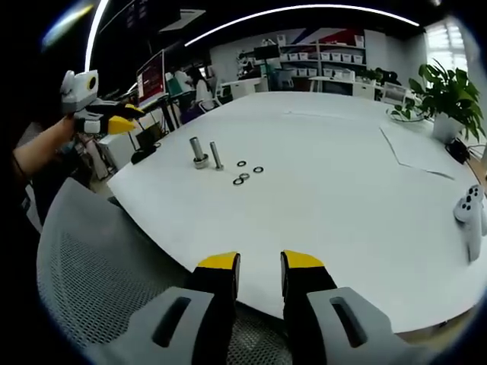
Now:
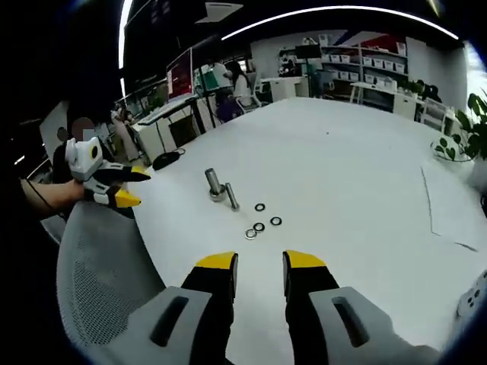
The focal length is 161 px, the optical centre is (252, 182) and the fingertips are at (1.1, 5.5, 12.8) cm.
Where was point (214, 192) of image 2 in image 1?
[198, 159]
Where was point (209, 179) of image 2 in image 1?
[194, 146]
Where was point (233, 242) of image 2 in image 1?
[222, 196]
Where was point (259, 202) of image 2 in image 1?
[240, 160]
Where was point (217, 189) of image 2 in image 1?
[200, 157]
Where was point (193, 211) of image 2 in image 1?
[179, 180]
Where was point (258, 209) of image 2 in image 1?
[240, 165]
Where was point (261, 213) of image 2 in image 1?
[243, 167]
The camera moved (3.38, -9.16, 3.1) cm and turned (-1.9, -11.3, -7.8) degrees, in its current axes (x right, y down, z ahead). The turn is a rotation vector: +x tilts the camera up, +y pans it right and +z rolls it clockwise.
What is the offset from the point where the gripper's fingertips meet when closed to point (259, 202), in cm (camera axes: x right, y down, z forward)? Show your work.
In image 1: (240, 160)
Lens distortion: small
With the camera's turn undone = (240, 160) rotated by (1.9, 11.3, 7.8) degrees = (275, 155)
Parallax in y = 155 - 202 = -47 px
Pixels from centre = 155 - 182 = -27 px
Depth = (focal length * move down - pixels from centre * move ahead) / parallax = (161 * (-9.16) - (-27) * 3.1) / (-47) = (-1474.76 - (-83.7)) / (-47) = -1391.06 / (-47) = 29.6 cm
Right of the camera: about 1.2 cm
Down from the camera: about 3.8 cm
Offset = (right, down, depth) - fingertips = (1.2, 3.8, 29.6) - (1.1, 5.5, 12.8) = (0.1, -1.7, 16.8) cm
Between the fingers? no
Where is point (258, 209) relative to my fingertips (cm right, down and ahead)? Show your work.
In image 1: (240, 165)
Lens distortion: small
With the camera's turn undone = (240, 165) rotated by (1.9, 11.3, 7.8) degrees = (275, 160)
Parallax in y = 160 - 209 = -49 px
Pixels from centre = 160 - 182 = -22 px
Depth = (focal length * move down - pixels from centre * move ahead) / parallax = (161 * (-9.16) - (-22) * 3.1) / (-49) = (-1474.76 - (-68.2)) / (-49) = -1406.56 / (-49) = 28.7 cm
Right of the camera = (x - centre x) * depth / focal length = (258 - 252) * 28.7 / 161 = 1.1 cm
Down from the camera = (y - centre y) * depth / focal length = (209 - 182) * 28.7 / 161 = 4.8 cm
Offset = (right, down, depth) - fingertips = (1.1, 4.8, 28.7) - (1.1, 5.5, 12.8) = (0.0, -0.7, 15.9) cm
Between the fingers? no
